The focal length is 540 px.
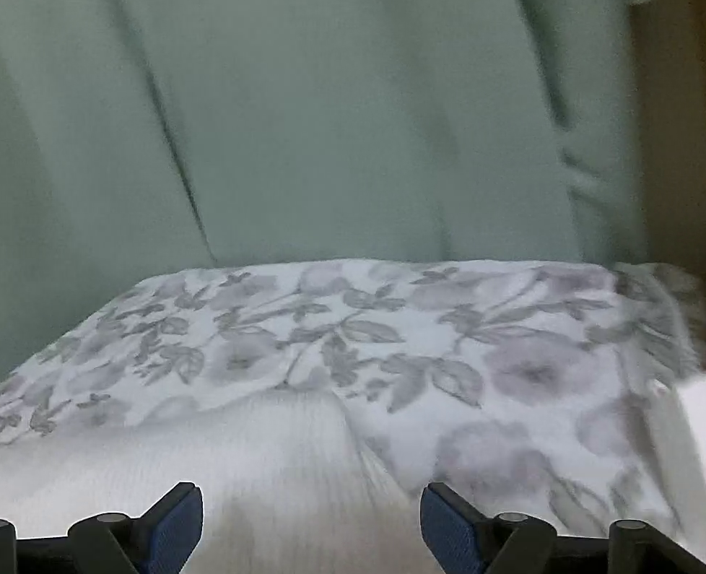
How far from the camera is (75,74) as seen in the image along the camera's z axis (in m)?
0.504

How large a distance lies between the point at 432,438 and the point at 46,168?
0.541 meters

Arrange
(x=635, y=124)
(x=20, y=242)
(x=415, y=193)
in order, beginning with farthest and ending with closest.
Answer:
(x=20, y=242)
(x=415, y=193)
(x=635, y=124)

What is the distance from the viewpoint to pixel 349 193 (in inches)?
17.75

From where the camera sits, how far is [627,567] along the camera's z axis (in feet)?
0.218

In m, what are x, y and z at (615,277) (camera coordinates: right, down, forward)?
(0.185, -0.012, 0.349)

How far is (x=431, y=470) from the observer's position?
246 millimetres

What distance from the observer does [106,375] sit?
44.3cm

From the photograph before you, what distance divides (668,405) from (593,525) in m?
0.058

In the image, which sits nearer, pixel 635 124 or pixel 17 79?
pixel 635 124

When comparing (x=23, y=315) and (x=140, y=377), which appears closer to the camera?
(x=140, y=377)

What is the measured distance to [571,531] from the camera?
0.191 meters

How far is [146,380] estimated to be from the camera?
1.341 ft

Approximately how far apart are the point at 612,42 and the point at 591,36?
0.014 metres

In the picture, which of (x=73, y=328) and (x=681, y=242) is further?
(x=73, y=328)

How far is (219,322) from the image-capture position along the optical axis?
46.7cm

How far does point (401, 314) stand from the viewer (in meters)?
0.392

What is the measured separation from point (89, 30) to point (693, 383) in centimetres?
59.8

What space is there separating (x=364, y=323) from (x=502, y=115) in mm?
180

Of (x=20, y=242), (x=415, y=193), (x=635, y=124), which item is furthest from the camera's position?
(x=20, y=242)

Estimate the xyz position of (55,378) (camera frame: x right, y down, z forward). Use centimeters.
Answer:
(-29.3, 8.3, 46.9)

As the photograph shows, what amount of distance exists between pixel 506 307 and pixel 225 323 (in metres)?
0.241

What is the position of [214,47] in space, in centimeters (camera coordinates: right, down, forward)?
(-11.8, -21.8, 43.7)
